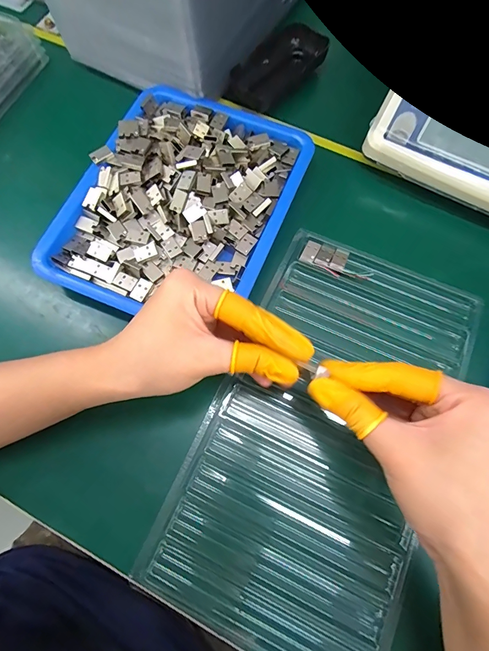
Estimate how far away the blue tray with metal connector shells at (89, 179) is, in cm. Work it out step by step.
Opposite edges: (219, 103), (122, 312)
True span ≈ 19.7 cm
Span in the image = √((219 − 122)² + (312 − 103)²) = 230 px
Focal length ≈ 360 px
Depth = focal length × true span ÷ span in the image = 360 × 19.7 ÷ 230 = 30.8 cm
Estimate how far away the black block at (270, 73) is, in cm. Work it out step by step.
Opposite edges: (236, 104), (316, 31)
True span ≈ 10.9 cm
Span in the image = √((316 − 236)² + (104 − 31)²) = 108 px
Depth = focal length × true span ÷ span in the image = 360 × 10.9 ÷ 108 = 36.3 cm
